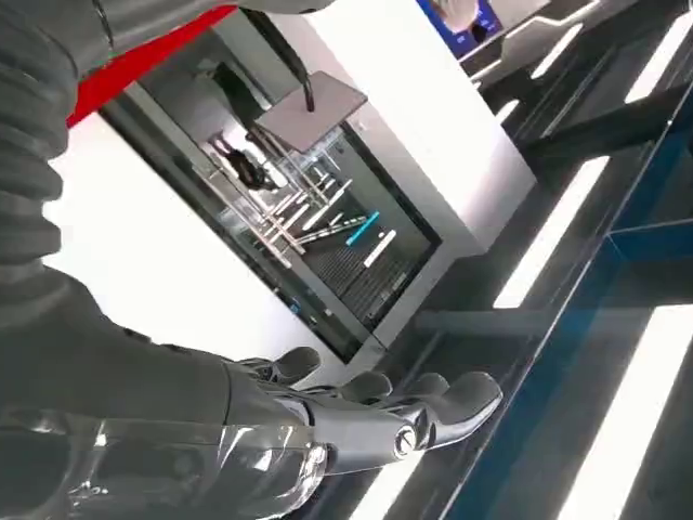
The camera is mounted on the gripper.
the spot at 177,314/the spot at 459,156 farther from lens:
the spot at 459,156
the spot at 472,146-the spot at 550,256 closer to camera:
the spot at 550,256
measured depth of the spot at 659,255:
2.08 m
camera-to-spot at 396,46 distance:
3.19 m
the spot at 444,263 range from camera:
3.62 m
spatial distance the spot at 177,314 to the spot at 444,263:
1.96 m
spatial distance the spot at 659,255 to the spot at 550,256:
0.64 m
